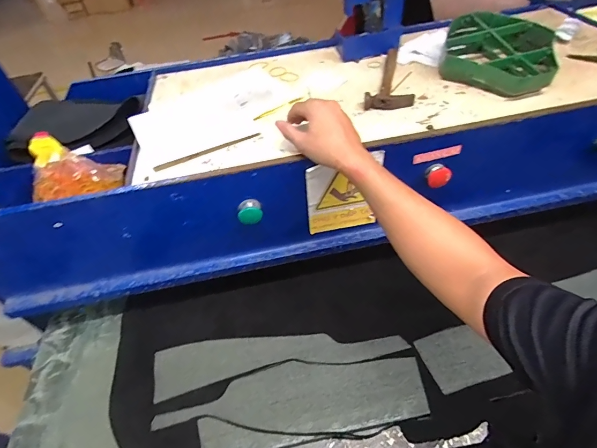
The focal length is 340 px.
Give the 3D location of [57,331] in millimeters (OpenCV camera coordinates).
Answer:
(-501, 224, 715)

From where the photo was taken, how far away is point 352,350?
0.641 m

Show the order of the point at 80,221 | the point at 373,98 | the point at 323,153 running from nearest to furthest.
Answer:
1. the point at 323,153
2. the point at 80,221
3. the point at 373,98

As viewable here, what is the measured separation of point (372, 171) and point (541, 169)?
512 mm

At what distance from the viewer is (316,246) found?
66.9 cm

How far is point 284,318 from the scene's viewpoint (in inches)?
26.83

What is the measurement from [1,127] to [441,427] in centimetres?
97.5

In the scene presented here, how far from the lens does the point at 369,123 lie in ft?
2.041

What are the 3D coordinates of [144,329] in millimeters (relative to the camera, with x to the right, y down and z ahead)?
(-304, 208, 681)

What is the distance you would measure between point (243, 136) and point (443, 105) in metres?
0.364

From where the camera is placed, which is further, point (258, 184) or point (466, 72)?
point (466, 72)

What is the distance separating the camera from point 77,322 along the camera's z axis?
0.723m

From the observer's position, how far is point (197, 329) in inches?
26.80

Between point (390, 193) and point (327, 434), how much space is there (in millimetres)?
402

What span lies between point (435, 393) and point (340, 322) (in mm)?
196

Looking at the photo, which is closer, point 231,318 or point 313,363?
point 313,363

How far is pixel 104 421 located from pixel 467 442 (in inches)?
23.75

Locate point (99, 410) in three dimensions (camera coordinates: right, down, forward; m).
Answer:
(-0.349, 0.328, 0.605)

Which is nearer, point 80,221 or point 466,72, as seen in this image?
point 80,221

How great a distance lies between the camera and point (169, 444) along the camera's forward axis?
0.564 meters

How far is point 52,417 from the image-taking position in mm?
606

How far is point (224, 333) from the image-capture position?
2.246 feet

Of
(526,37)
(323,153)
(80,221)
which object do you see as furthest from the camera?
(526,37)
